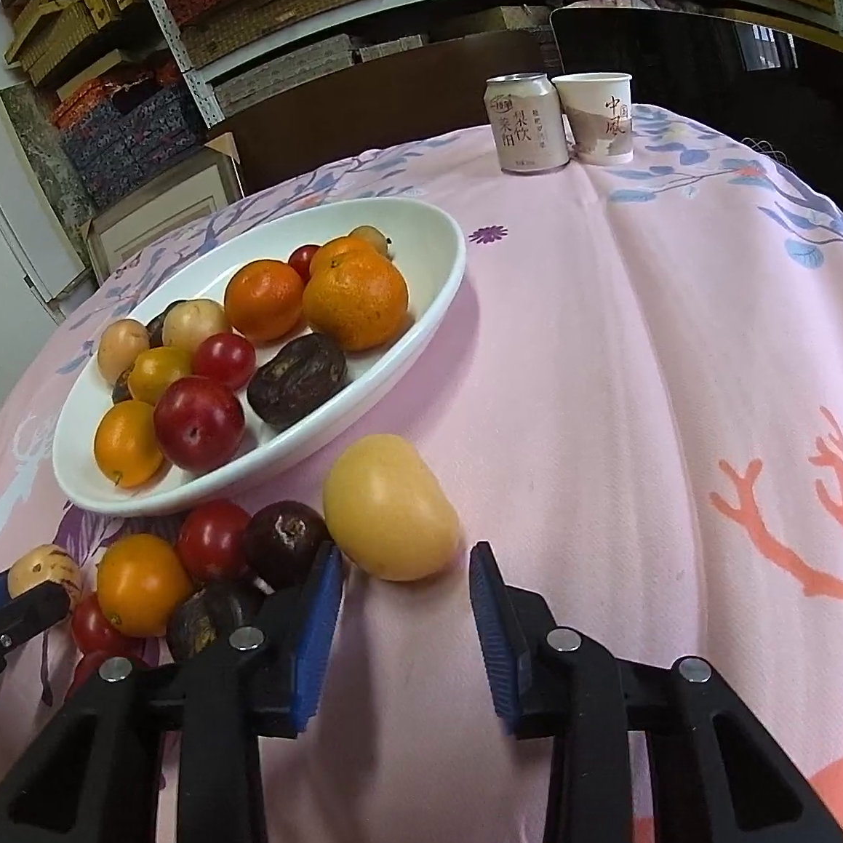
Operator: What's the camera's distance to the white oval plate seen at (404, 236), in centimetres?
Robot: about 24.7cm
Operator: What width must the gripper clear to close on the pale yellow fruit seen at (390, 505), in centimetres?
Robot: about 3.3cm
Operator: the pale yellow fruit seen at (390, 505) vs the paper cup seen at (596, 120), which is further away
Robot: the paper cup
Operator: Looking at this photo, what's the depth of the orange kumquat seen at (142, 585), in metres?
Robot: about 0.125m
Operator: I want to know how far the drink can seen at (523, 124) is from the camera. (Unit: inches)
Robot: about 11.5in
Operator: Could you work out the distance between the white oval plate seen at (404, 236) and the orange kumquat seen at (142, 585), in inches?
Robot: about 8.9in
